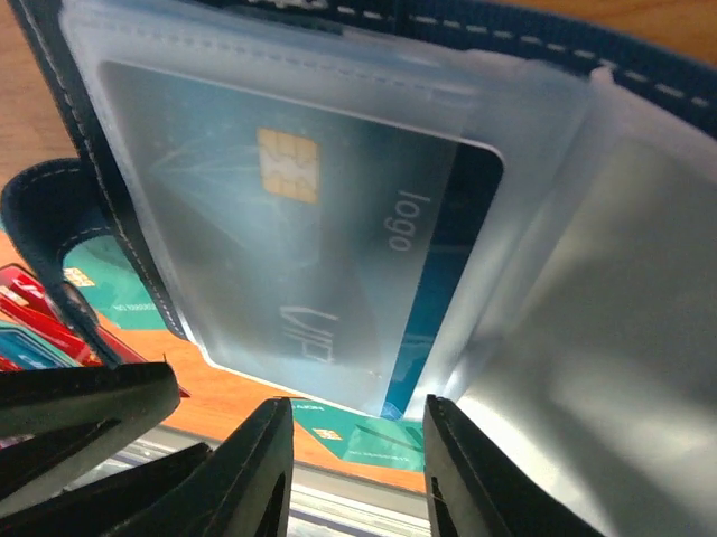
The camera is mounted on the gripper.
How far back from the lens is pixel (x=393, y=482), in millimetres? 197mm
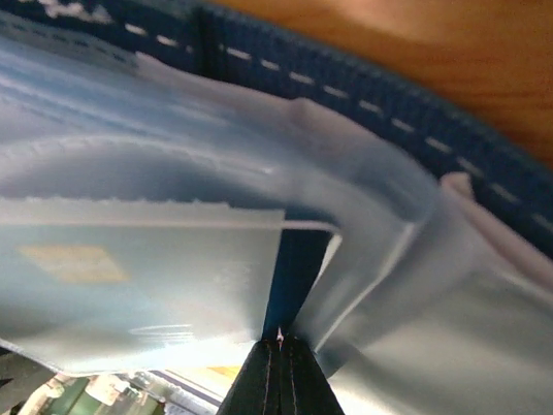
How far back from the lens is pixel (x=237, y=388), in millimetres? 68mm
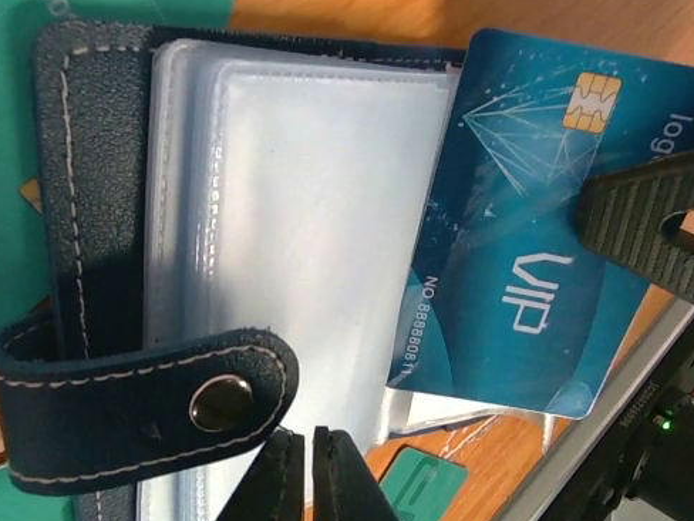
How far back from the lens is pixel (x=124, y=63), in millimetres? 74mm
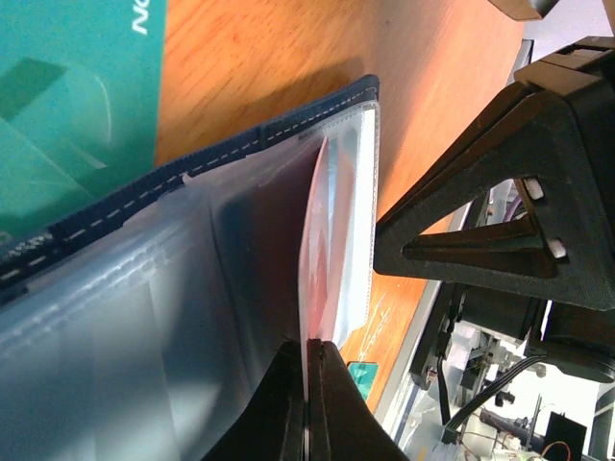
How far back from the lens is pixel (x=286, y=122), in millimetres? 89mm
